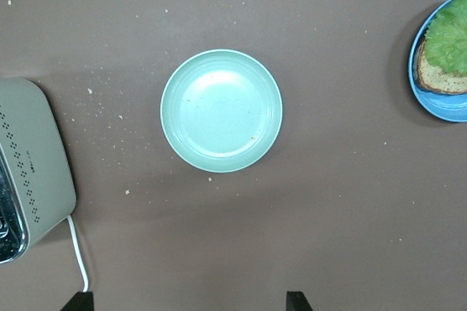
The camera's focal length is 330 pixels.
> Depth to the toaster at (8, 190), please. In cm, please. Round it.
I'd estimate 40cm.
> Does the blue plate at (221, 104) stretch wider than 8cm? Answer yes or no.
yes
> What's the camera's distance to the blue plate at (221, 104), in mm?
I'd estimate 544mm.
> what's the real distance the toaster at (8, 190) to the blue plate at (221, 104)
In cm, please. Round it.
Approximately 33cm.
